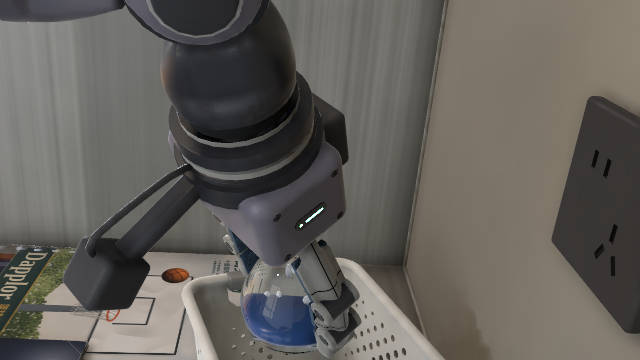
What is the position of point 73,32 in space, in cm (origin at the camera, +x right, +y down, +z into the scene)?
(-26.0, -15.6, 63.4)

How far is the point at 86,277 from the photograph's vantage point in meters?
0.248

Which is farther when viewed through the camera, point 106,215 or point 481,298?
point 106,215

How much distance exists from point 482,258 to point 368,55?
27.6 cm

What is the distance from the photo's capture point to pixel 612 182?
279 millimetres

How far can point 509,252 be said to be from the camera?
42.1cm

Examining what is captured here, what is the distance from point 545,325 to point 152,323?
393mm

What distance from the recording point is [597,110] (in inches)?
11.67

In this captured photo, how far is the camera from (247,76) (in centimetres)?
22.3

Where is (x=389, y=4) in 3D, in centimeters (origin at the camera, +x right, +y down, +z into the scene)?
(7.3, -18.5, 63.3)

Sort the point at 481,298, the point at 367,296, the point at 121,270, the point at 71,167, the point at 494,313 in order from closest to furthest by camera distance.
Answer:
the point at 121,270 → the point at 494,313 → the point at 481,298 → the point at 367,296 → the point at 71,167

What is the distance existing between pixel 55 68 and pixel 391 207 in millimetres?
409

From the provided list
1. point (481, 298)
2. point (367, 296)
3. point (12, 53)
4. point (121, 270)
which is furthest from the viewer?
point (12, 53)

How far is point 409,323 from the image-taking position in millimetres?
459

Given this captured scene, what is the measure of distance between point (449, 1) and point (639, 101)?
1.252 ft

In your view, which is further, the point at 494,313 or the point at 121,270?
the point at 494,313

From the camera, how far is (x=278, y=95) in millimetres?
235

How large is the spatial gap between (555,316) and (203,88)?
24.4cm

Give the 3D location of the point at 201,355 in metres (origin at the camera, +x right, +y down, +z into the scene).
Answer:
(-0.092, 0.137, 0.467)

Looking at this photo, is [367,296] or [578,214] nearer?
[578,214]

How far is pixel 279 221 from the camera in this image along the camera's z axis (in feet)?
0.857

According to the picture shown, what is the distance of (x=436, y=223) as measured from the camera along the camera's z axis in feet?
2.041

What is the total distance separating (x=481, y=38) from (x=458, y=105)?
0.248 ft
